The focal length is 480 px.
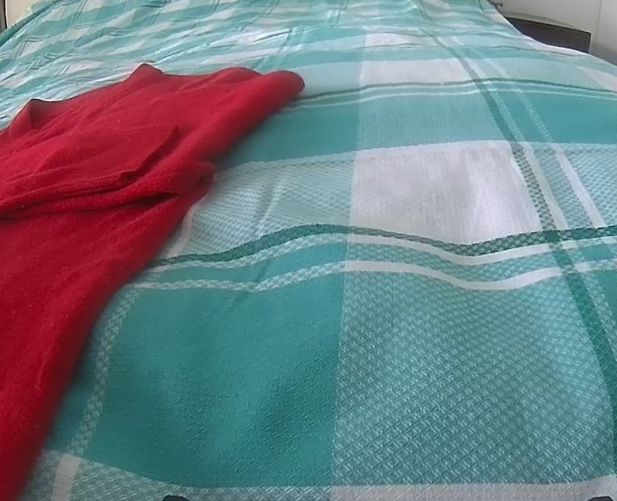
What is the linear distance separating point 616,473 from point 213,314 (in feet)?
0.40

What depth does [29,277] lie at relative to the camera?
171 millimetres

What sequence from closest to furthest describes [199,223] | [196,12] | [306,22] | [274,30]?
[199,223], [274,30], [306,22], [196,12]

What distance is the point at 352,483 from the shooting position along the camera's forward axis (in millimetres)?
92

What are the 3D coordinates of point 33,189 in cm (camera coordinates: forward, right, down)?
(23.0, -14.9, -4.1)

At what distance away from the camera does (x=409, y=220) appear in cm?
18.2

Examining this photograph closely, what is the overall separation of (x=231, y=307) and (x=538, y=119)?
19.6 cm

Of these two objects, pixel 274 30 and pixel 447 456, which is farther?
pixel 274 30

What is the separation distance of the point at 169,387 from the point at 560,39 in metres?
1.56

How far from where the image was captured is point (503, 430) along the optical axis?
0.314ft

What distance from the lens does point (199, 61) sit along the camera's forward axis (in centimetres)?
51.3

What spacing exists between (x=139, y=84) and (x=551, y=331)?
36.7cm

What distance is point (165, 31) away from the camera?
103.9 cm

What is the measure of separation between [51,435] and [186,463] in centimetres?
4.6

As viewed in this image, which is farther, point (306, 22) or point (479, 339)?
point (306, 22)

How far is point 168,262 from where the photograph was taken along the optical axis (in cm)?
18.3

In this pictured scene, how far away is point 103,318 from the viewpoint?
0.492ft

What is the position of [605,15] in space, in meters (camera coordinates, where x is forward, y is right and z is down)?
(1.433, 1.048, -0.991)

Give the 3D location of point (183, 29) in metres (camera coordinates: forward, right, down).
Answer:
(1.021, -0.302, -0.532)

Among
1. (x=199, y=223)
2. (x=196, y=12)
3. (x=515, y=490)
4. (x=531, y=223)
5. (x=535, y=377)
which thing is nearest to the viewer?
(x=515, y=490)

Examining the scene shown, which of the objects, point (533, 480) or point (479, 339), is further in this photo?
point (479, 339)

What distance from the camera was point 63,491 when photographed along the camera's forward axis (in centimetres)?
10.0

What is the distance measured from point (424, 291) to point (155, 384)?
84mm
